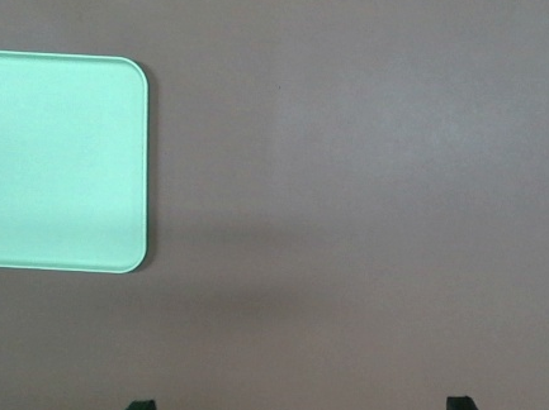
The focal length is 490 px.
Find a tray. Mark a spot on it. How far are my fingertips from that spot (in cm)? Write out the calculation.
Where the fingertips would meet: at (303, 405), depth ≈ 16.4 cm
Tray: at (37, 136), depth ≈ 60.3 cm
Ahead = object depth − fingertip depth = 60.3 − 16.4 = 43.9 cm
Right of the fingertips ≈ -35.8 cm
Down from the fingertips ≈ -17.3 cm
Straight-line distance = √(ahead² + right² + down²) = √(43.9² + (-35.8)² + (-17.3)²) = 59.2 cm
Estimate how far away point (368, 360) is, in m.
0.639
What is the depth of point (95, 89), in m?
0.596
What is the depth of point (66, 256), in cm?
62.0
